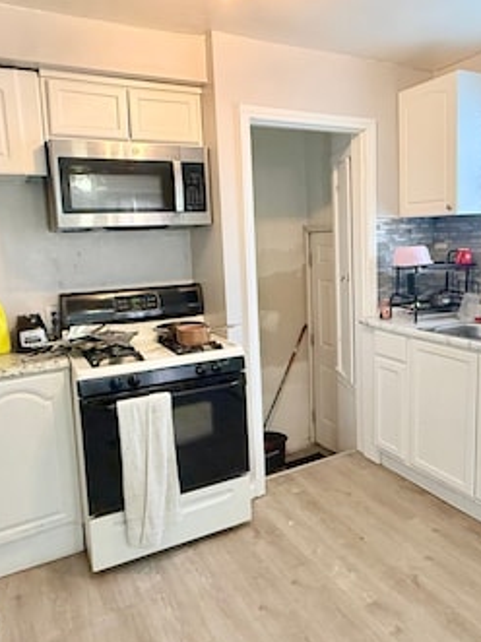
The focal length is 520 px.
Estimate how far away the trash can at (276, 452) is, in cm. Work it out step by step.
Edges: (271, 430), (271, 474)
Real size ≈ 31.1 cm
Apparent size = 474 - 430 = 44 px
Distance from the camera = focal length × real size / apparent size = 520 × 31.1 / 44 = 367.5 cm
